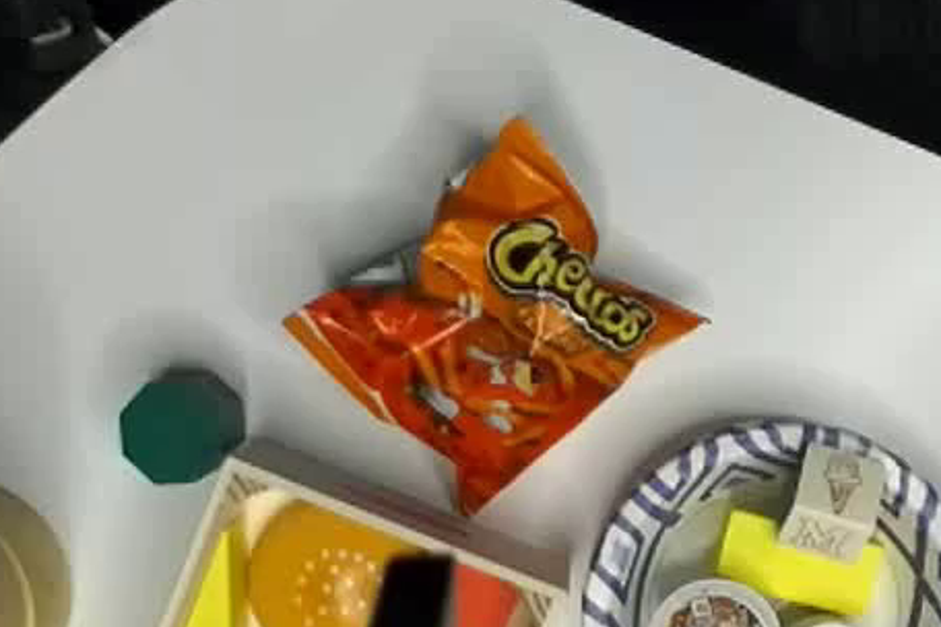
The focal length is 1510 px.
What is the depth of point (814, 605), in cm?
58.1
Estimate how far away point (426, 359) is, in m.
0.57
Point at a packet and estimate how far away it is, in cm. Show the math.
Position in the image: (496, 320)
Opposite edges: (380, 419), (595, 230)
Size in the image = sqrt((595 - 380)^2 + (419 - 230)^2) = 286 px
True size: about 10.9 cm
Distance = focal length * true size / size in the image = 1510 * 10.9 / 286 = 57.5 cm
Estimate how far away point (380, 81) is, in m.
0.58
